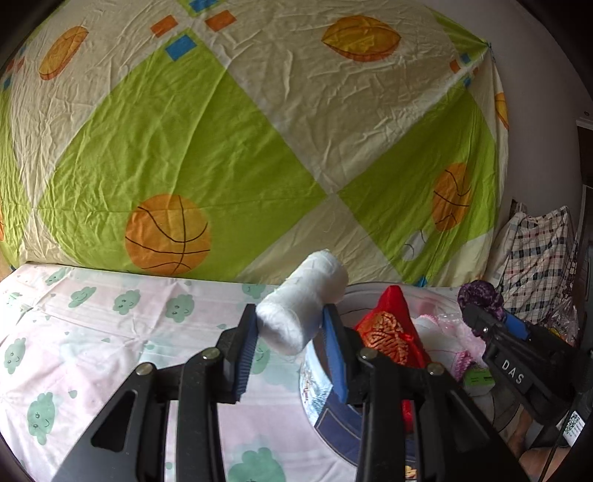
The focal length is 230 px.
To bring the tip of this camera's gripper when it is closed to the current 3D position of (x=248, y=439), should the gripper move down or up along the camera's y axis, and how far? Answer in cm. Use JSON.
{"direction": "down", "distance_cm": 12.1}

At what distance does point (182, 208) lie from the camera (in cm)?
29.2

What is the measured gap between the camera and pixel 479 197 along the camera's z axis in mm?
395

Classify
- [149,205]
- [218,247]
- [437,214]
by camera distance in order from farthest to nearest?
[437,214], [218,247], [149,205]

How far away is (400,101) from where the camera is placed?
28.6 centimetres

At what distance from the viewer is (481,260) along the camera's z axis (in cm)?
42.8

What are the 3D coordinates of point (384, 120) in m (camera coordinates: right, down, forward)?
(0.151, -0.214, 0.296)

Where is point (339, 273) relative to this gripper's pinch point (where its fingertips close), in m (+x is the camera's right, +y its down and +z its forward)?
(0.033, -0.021, 0.018)

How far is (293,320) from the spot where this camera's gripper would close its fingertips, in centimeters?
2.9

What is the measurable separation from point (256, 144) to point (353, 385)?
0.954 ft

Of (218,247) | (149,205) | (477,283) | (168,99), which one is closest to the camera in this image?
(477,283)

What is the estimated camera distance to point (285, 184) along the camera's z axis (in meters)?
0.312

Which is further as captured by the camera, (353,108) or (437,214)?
(437,214)

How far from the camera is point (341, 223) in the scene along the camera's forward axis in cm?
37.6

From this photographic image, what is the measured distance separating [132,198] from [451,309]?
50.5 cm

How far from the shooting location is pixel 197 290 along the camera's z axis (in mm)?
340

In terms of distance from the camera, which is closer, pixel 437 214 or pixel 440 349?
pixel 440 349

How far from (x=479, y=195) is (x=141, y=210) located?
2.270 ft

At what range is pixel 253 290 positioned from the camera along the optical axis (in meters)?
0.369

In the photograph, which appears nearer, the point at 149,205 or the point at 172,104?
the point at 172,104

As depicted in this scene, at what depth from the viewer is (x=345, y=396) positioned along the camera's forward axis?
0.068 meters

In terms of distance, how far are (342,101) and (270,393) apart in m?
0.383

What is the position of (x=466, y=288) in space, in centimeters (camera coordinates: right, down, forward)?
(16.9, 3.3, 16.6)

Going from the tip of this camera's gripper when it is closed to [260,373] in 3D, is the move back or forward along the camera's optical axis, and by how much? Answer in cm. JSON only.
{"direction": "forward", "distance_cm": 8.5}

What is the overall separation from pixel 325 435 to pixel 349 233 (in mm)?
321

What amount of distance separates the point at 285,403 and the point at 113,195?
35.4cm

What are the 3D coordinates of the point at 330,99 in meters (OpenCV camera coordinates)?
(0.058, -0.221, 0.269)
